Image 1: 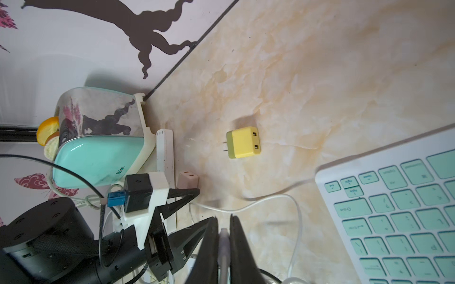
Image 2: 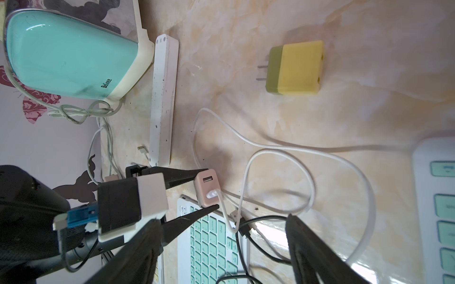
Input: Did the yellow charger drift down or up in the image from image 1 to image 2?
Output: up
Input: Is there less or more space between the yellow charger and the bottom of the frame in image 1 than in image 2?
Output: less
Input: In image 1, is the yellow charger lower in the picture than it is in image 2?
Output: yes
